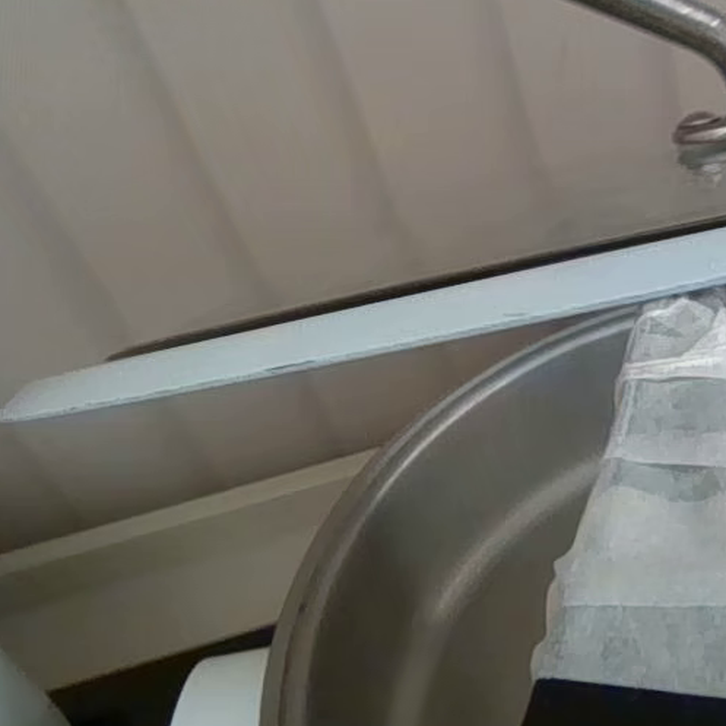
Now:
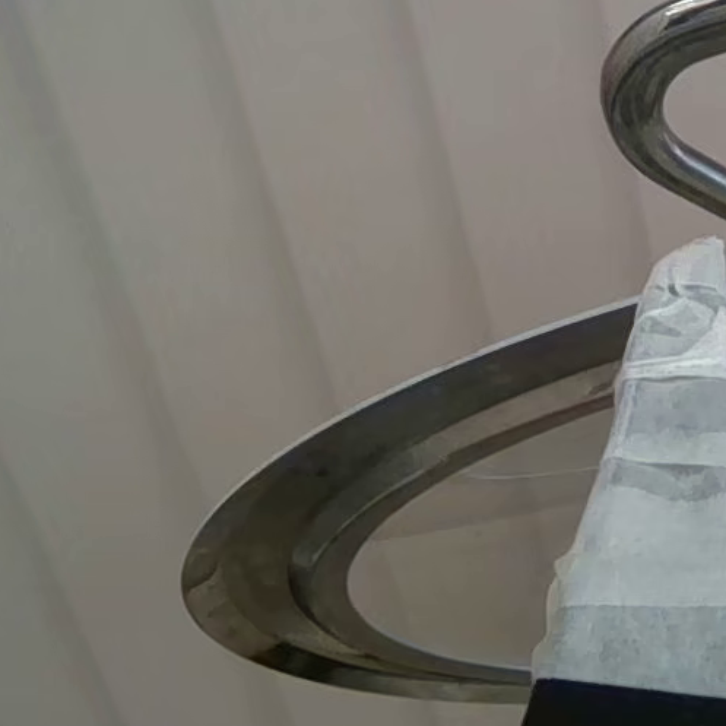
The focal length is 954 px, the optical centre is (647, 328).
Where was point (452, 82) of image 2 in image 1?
out of view
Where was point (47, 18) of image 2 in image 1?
out of view
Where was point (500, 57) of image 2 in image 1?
out of view
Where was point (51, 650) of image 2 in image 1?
out of view
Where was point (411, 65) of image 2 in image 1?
out of view
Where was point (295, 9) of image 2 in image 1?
out of view
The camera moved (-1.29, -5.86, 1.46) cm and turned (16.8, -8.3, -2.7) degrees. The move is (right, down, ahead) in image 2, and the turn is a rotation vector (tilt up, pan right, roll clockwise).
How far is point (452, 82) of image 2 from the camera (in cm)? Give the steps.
Same point in image 1: out of view, so can't triangulate
Estimated depth ≈ 36.0 cm
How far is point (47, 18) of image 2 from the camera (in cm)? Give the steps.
Same point in image 1: out of view, so can't triangulate
Estimated depth ≈ 34.3 cm
